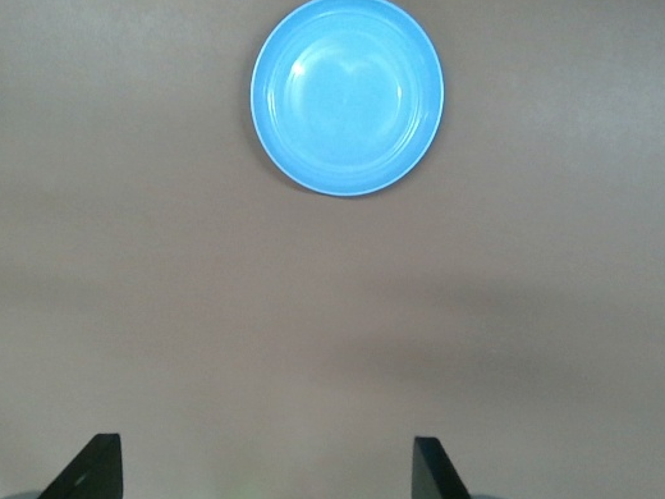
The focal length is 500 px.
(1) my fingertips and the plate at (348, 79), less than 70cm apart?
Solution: Yes.
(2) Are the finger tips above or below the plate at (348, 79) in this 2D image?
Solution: Below.
